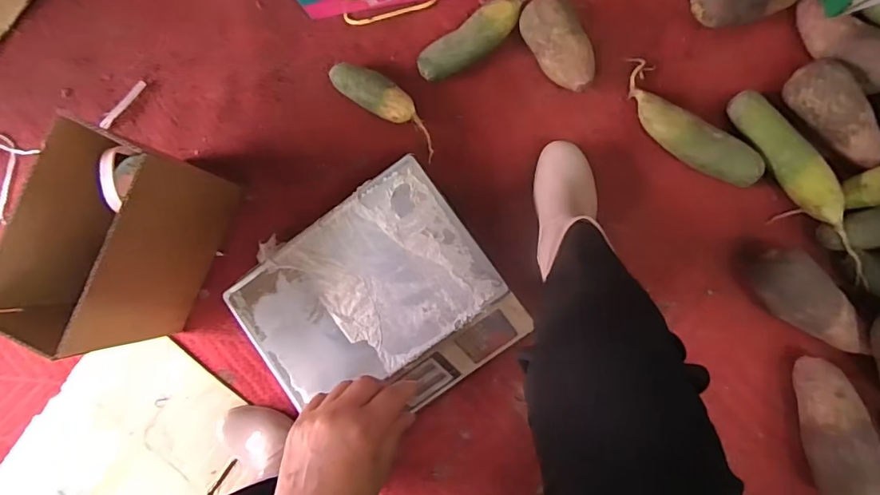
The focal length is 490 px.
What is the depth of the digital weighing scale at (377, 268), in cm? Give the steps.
Edges: (274, 378), (473, 236)
Real span: about 35.0 cm
Span in the image = sqrt((473 - 274)^2 + (378 - 236)^2) = 244 px
Distance from the camera = focal length * real span / span in the image = 490 * 35.0 / 244 = 70.3 cm
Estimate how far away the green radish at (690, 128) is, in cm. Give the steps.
Edges: (627, 59), (764, 172)
Real span: about 25.2 cm
Span in the image = sqrt((764 - 627)^2 + (172 - 59)^2) = 178 px
Distance from the camera = focal length * real span / span in the image = 490 * 25.2 / 178 = 69.4 cm
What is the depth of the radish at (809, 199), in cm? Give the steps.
Edges: (738, 93), (868, 288)
Real span: about 32.2 cm
Span in the image = sqrt((868 - 738)^2 + (288 - 93)^2) = 234 px
Distance from the camera = focal length * real span / span in the image = 490 * 32.2 / 234 = 67.4 cm
